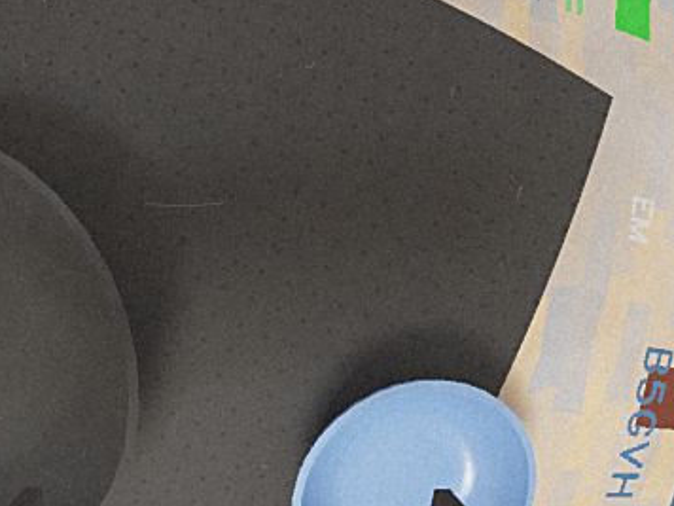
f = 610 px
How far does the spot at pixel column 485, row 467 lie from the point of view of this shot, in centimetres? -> It's roughly 22.7 cm from the lens.
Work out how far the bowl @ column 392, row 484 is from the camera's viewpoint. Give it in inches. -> The camera is 8.9 in from the bowl @ column 392, row 484.
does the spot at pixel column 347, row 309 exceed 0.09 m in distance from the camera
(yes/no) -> yes
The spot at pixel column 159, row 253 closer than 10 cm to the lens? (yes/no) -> no
